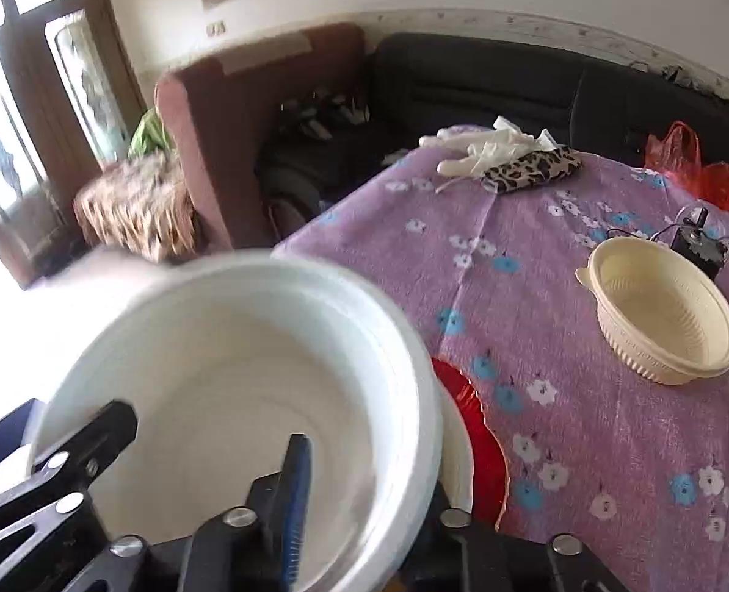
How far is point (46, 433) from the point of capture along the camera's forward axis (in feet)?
0.33

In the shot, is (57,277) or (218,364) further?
(57,277)

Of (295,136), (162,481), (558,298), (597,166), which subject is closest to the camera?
(162,481)

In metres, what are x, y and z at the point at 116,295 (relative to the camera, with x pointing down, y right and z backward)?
(-0.044, -1.285, -1.650)

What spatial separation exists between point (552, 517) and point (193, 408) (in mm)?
200

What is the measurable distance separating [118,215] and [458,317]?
6.477 feet

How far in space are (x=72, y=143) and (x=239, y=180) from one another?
2031mm

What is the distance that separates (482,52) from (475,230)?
1.22m

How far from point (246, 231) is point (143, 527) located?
1350mm

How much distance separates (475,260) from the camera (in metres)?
0.32

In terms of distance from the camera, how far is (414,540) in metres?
0.07

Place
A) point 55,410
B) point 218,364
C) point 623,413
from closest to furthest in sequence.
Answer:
point 55,410 → point 218,364 → point 623,413

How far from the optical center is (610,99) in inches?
37.40

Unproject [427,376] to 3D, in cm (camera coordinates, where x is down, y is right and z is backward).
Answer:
(2.2, 1.8, -10.2)

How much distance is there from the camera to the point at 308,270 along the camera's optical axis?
144mm

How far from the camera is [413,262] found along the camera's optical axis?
12.78 inches

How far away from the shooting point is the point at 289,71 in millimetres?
1184

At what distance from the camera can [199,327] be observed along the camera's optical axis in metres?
0.16

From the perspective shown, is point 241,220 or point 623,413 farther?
point 241,220

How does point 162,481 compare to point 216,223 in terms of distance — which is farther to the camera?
point 216,223

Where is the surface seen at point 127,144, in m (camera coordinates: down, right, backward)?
(-1.340, -1.905, -2.479)

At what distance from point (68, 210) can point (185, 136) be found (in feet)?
6.49

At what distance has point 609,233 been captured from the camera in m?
0.35
